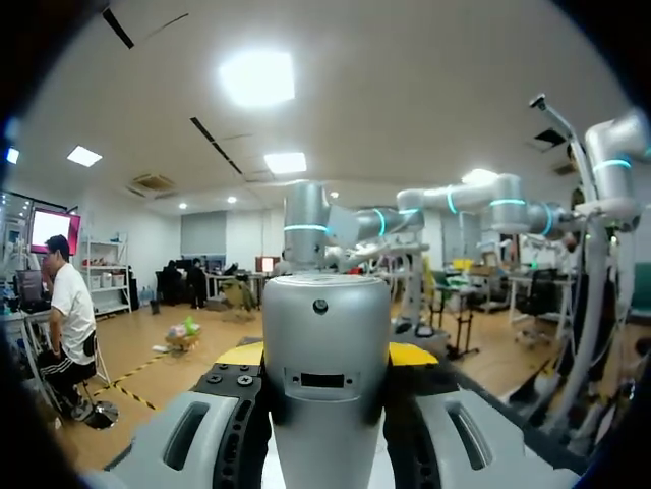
Q: Could you check if pixel (247, 140) is closer to the camera than 1.1 m? Reply YES or NO.
A: NO
Q: Please report the distance between the lens and pixel (324, 311).
A: I'd say 0.07 m.
Q: Please determine whether pixel (199, 250) is closer to the camera than pixel (259, 176). Reply YES or NO.
A: NO
Q: Estimate the depth separation of pixel (196, 293) relative to pixel (470, 97).
A: My estimate is 2.95 m.
Q: Guess how far pixel (341, 296) is from the lens.
A: Approximately 0.07 m.
